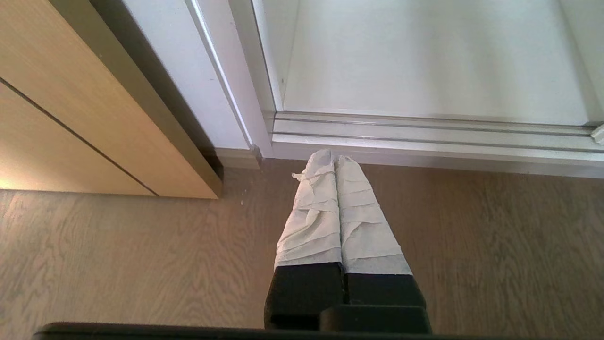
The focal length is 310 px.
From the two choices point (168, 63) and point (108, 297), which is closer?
point (168, 63)

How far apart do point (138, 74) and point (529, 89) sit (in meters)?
0.84

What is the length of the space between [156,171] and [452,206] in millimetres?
641

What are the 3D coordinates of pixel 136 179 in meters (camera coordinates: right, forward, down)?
(-0.352, 0.640, 0.011)

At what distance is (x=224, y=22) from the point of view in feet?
1.36

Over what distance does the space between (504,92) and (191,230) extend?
0.81 metres

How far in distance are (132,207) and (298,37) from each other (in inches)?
24.35

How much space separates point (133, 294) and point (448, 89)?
2.835 feet

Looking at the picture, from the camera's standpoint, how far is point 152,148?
19.85 inches

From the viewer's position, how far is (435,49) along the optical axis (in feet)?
2.64

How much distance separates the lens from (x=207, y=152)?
717mm

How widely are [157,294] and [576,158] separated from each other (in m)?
0.95

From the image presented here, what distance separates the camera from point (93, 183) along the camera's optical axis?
67.7cm

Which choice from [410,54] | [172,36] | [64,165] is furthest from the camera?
[410,54]

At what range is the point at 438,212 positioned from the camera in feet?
2.29

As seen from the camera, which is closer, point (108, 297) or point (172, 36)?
point (172, 36)

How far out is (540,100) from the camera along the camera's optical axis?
72.6cm

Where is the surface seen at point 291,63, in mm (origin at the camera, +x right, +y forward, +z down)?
(-33, 810, -293)

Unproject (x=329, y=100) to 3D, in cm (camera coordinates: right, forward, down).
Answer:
(6.1, 75.8, -18.1)

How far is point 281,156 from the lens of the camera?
763 millimetres

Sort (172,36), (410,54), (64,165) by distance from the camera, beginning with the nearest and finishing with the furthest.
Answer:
(172,36) < (64,165) < (410,54)

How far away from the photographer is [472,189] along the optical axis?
0.72 m

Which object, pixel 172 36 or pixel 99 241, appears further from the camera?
pixel 99 241
